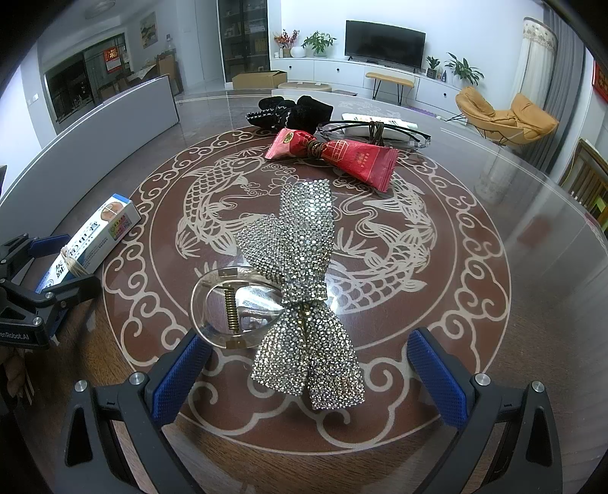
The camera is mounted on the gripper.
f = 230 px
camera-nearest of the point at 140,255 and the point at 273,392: the point at 273,392
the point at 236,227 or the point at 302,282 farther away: the point at 236,227
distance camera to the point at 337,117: 292 millimetres
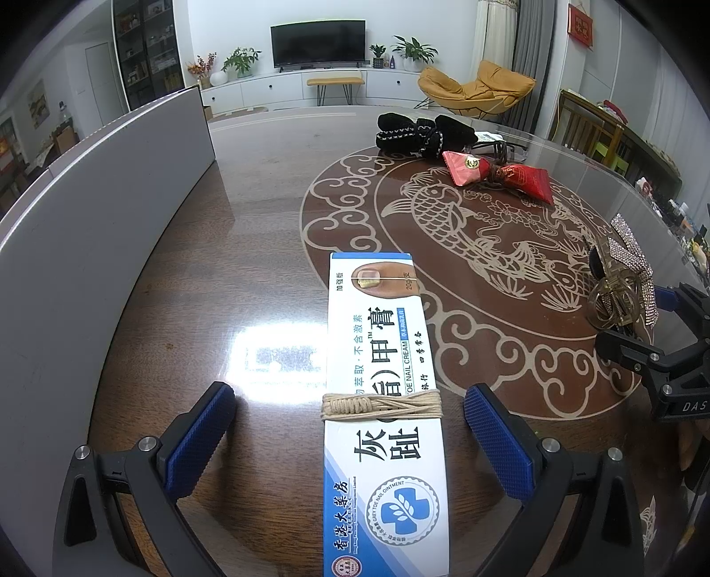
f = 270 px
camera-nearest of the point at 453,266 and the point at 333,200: the point at 453,266
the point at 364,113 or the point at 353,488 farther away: the point at 364,113
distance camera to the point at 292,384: 117 millimetres
